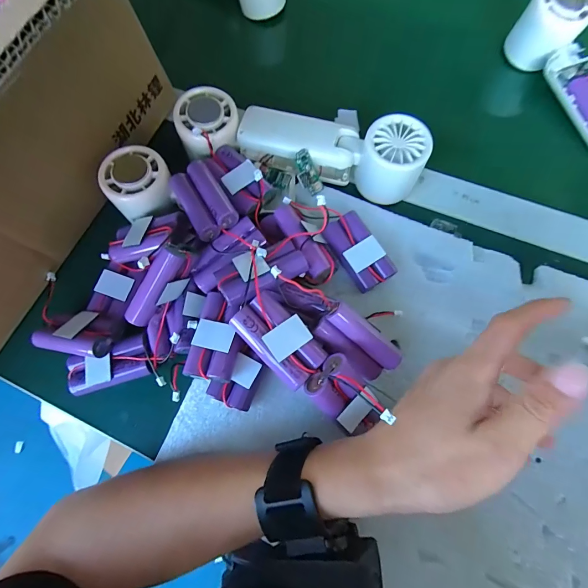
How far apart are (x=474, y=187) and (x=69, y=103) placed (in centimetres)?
36.1

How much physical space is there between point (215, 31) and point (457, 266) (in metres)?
0.41

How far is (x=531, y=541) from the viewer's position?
9.00 inches

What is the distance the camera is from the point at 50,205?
0.27m

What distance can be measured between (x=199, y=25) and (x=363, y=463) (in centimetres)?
50.5

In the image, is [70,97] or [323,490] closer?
[323,490]

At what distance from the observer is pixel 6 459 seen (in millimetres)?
974

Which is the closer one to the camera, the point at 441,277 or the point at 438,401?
the point at 438,401

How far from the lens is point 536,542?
228 mm

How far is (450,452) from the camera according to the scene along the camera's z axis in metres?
0.16

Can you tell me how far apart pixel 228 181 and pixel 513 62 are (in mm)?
336

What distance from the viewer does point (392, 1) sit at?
0.55 metres

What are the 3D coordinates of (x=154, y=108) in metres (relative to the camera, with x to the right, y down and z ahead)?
(-0.142, -0.188, 0.337)

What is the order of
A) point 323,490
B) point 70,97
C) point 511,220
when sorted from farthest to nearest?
1. point 511,220
2. point 70,97
3. point 323,490

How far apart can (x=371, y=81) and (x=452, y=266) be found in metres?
0.48

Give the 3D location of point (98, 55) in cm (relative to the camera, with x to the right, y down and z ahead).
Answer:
(-17.0, -20.8, 28.8)

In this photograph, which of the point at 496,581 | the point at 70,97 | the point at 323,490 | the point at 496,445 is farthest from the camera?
the point at 70,97

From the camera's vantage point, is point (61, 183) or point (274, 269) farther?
point (61, 183)

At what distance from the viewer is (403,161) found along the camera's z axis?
268 mm

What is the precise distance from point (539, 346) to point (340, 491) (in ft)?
0.68

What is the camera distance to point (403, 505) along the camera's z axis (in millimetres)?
167

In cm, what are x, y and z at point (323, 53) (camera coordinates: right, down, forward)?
(5.0, -40.9, 56.3)

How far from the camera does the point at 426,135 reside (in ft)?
0.90
